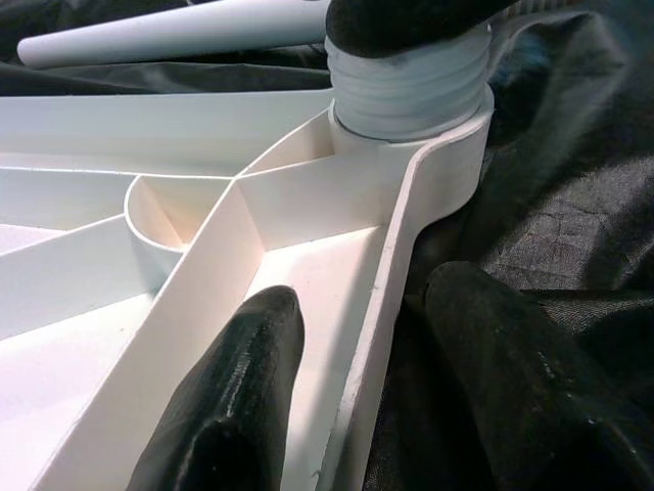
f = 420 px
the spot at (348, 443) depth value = 6.7 cm
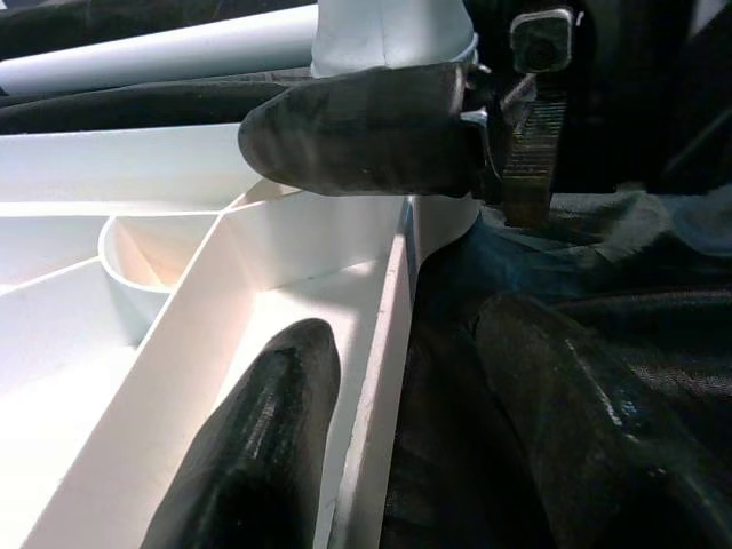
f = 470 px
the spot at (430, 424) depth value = 11.6 cm
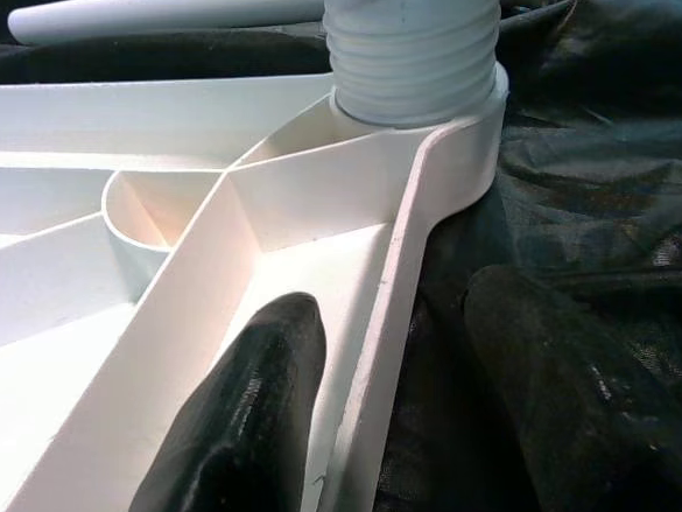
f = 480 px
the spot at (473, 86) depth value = 14.5 cm
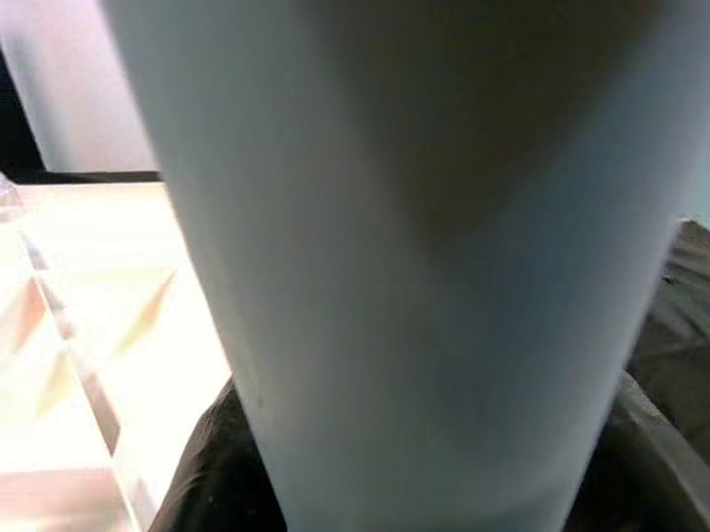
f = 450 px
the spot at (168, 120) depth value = 4.9 cm
